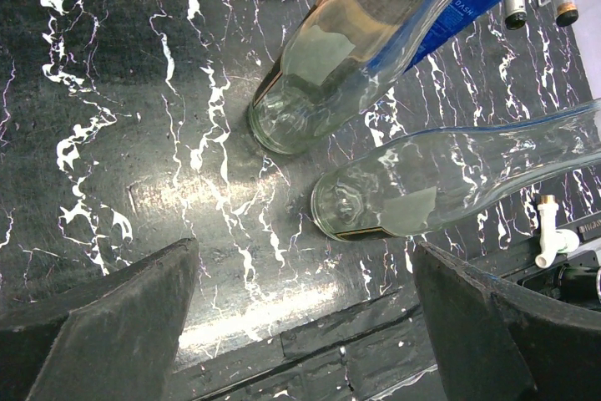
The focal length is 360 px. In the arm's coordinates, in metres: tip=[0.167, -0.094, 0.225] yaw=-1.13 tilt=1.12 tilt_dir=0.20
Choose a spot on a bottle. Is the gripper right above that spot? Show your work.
Bottle: pixel (344, 58)
Where the gripper would land: (206, 259)
Gap right in the image ≈ 0.053 m
Gap up in the image ≈ 0.129 m
Image right, in the arm's axes = (cos(yaw), sin(yaw)) = (cos(-1.13), sin(-1.13)) = (0.427, -0.904)
Image up, in the arm's axes = (-sin(yaw), cos(yaw)) = (0.904, 0.427)
Move = gap right × image right + gap up × image up = 0.053 × (0.427, -0.904) + 0.129 × (0.904, 0.427) = (0.139, 0.007) m
Target = tip + move = (0.167, -0.094) + (0.139, 0.007) = (0.306, -0.087) m
Length of the move = √(0.139² + 0.007²) = 0.139 m
Lined up (within 0.02 m)? 0.139 ≥ 0.02, so no
